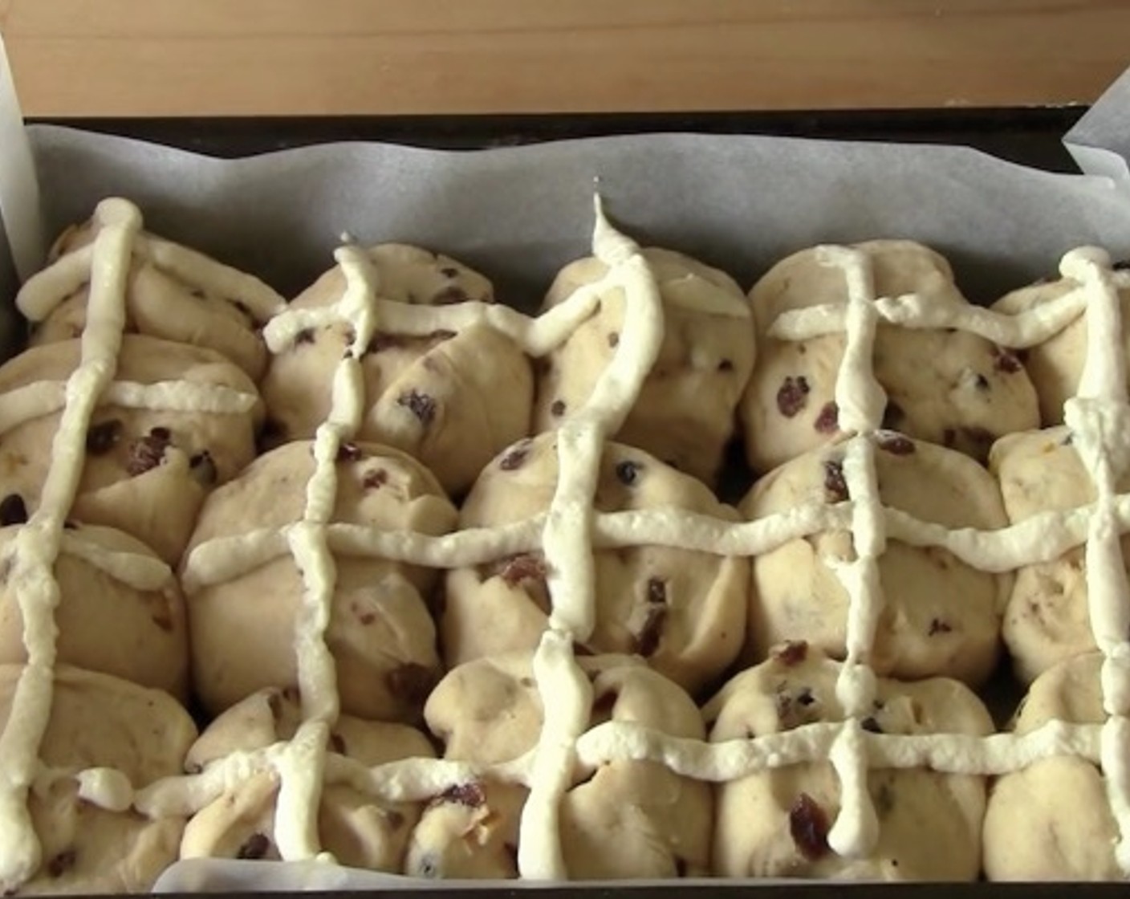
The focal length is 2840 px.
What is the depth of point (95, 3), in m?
0.746
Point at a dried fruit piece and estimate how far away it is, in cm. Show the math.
Location: (809, 827)
Endpoints: (801, 793), (816, 860)
Size in the image = √((816 − 801)² + (860 − 793)²) = 69 px
Actual size ≈ 1.3 cm
Depth = focal length × actual size / size in the image = 2840 × 1.3 / 69 = 53.5 cm
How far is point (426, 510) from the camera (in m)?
0.593
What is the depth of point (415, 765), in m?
0.550
